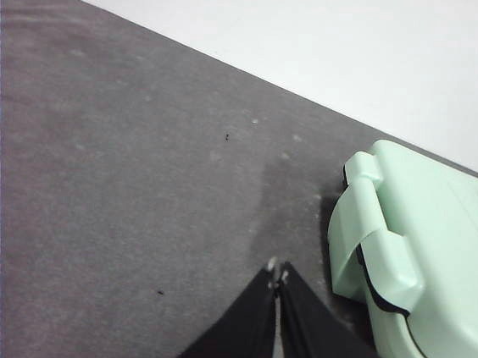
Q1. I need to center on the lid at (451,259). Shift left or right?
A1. Going by the photo, right.

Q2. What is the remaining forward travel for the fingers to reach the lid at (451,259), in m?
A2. Looks like 0.116 metres.

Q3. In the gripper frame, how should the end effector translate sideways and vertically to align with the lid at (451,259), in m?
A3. It's 0.113 metres to the right and 0.065 metres down in the gripper's frame.

